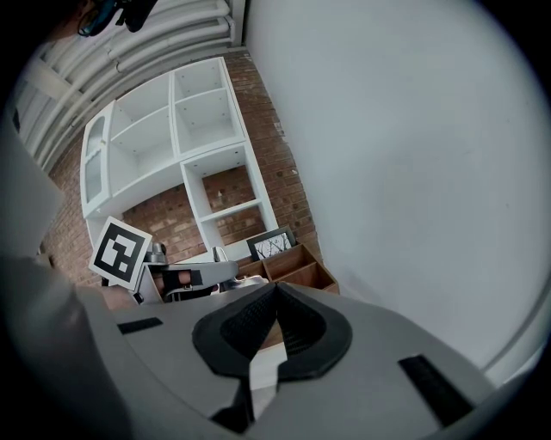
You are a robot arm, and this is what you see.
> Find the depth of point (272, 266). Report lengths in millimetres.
269 millimetres.
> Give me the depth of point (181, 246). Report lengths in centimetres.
71.9 centimetres.
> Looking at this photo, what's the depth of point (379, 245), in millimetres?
438 millimetres.
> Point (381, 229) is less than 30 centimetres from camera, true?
No.
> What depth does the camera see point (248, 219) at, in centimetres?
80.7 centimetres.
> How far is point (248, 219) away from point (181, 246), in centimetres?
47.7 centimetres.
